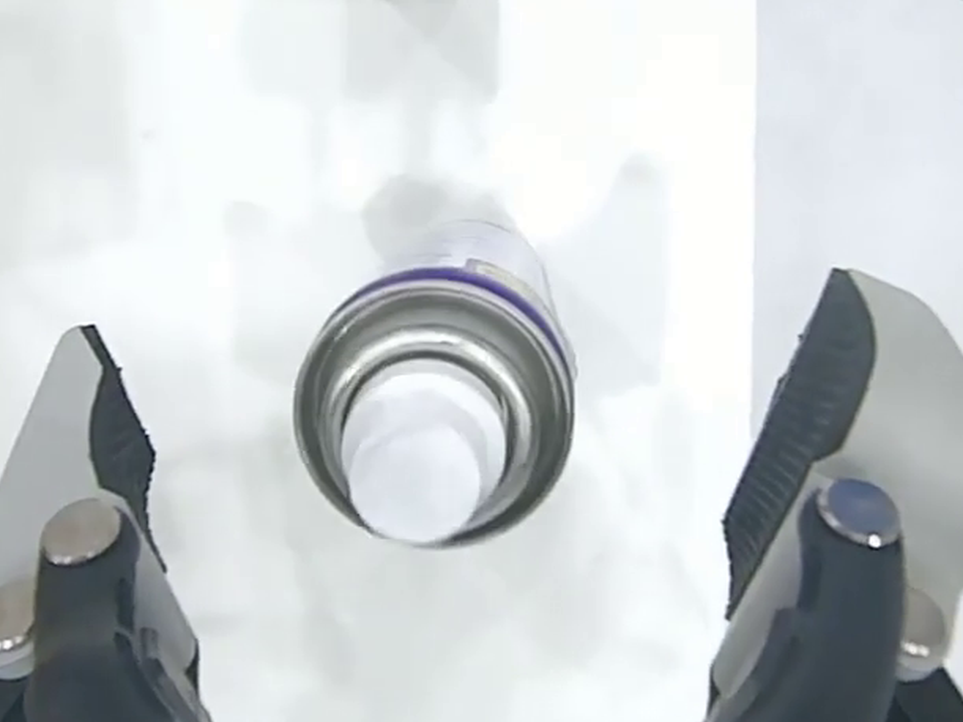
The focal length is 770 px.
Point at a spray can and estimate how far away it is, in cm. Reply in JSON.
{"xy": [437, 385], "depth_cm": 10.5}
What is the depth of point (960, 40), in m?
0.700
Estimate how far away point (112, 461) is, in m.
0.099
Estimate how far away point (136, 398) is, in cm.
21.6
